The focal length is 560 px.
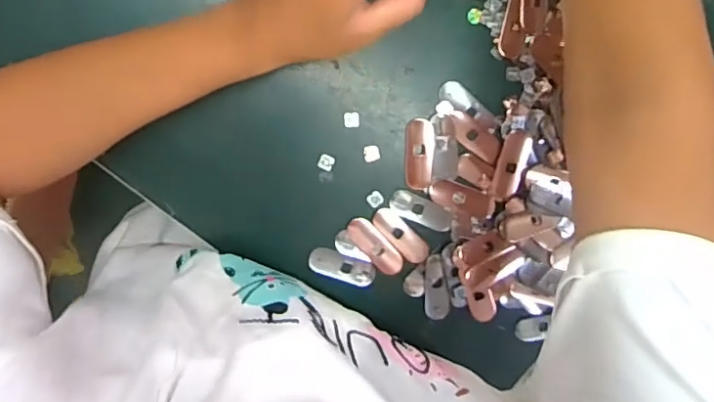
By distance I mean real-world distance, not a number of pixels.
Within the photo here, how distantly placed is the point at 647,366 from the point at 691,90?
0.125 metres

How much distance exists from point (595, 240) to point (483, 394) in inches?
4.86

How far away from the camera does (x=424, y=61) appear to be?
39.0cm

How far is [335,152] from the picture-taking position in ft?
1.288

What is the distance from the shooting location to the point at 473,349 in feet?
1.463

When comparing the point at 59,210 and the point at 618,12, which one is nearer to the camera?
the point at 618,12

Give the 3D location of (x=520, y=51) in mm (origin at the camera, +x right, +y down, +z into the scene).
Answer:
(115, -106, 395)

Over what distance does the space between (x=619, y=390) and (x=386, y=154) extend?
0.671 ft

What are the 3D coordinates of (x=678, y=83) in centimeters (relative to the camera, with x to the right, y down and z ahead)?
(14.7, -5.4, 26.0)

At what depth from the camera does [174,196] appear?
38.1cm

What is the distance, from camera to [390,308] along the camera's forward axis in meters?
0.423

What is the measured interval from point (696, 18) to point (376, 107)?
192 mm

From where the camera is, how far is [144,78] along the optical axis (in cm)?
33.5

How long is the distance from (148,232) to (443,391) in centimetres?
28.6

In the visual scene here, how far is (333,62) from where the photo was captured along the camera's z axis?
378 millimetres

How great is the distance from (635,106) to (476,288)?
19.8cm

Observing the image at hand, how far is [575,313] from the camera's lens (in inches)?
11.39

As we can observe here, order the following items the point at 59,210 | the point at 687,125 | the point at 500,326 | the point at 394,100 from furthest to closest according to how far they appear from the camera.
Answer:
the point at 59,210 → the point at 500,326 → the point at 394,100 → the point at 687,125

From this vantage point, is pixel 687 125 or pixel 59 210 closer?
pixel 687 125

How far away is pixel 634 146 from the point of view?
0.900ft

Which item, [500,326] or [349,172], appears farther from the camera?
[500,326]

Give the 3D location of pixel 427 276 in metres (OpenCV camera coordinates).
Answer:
(0.052, 0.055, 0.424)

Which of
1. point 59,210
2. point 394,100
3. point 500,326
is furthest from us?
point 59,210
